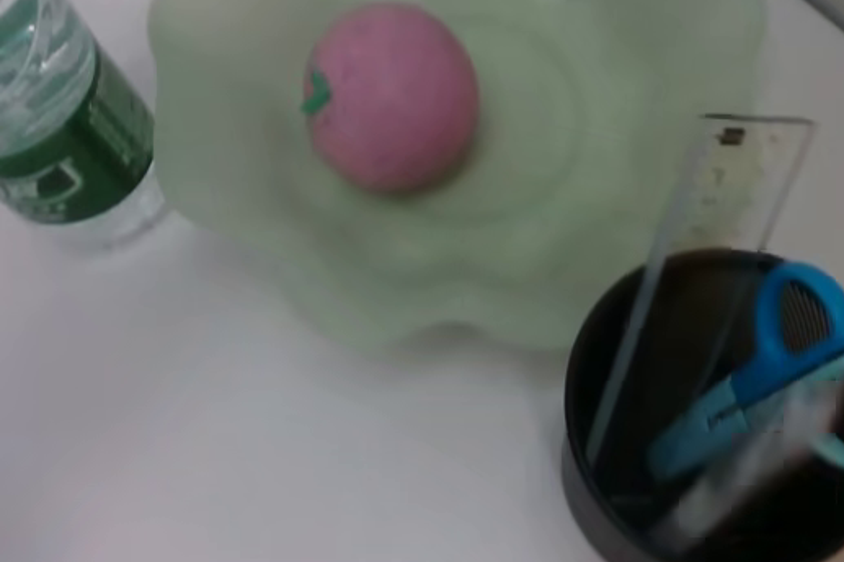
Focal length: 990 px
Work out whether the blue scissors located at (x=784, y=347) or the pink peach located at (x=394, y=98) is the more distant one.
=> The pink peach
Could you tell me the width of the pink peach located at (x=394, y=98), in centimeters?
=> 6.1 centimeters
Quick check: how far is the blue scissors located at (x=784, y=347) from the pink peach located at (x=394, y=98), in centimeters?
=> 15.3 centimeters
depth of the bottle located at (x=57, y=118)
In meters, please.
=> 0.301 meters
